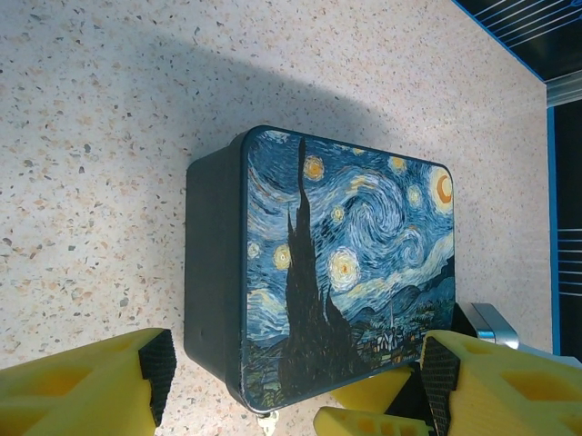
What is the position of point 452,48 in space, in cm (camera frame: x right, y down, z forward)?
(19.3, -20.3, 42.0)

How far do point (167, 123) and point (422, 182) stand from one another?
0.164 metres

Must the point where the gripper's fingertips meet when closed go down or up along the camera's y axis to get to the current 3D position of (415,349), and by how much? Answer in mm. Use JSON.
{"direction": "down", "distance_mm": 48}

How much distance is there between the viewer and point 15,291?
163 millimetres

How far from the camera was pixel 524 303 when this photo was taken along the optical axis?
19.81 inches

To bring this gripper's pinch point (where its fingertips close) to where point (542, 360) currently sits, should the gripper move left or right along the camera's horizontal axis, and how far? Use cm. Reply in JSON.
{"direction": "right", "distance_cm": 5.0}

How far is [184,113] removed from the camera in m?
0.216

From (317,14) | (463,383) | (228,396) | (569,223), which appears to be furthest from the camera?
(569,223)

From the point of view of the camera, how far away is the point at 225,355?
0.518 ft

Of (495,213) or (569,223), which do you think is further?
(569,223)

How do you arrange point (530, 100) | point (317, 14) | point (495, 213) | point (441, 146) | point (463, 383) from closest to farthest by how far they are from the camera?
point (463, 383), point (317, 14), point (441, 146), point (495, 213), point (530, 100)

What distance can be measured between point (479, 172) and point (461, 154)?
0.047m

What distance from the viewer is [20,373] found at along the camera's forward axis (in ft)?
0.218

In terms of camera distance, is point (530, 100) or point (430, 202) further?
point (530, 100)

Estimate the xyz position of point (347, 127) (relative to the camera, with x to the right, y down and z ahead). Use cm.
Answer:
(4.9, -7.7, 30.3)

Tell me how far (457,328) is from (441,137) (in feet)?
0.774

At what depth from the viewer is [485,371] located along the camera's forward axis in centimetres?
6.7

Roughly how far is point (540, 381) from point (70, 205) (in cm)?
19.8

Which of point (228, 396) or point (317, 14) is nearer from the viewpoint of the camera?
point (228, 396)

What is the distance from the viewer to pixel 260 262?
6.13 inches

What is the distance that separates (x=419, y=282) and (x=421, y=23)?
305mm

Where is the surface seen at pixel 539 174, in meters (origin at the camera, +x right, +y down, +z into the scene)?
(0.403, -0.069, 0.568)

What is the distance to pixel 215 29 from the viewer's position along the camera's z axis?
0.233 m

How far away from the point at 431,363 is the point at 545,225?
2.008ft

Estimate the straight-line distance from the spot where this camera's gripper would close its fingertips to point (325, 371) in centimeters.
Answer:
9.3

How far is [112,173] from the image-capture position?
190mm

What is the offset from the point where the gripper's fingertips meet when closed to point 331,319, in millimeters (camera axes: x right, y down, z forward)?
(19, 17, 86)
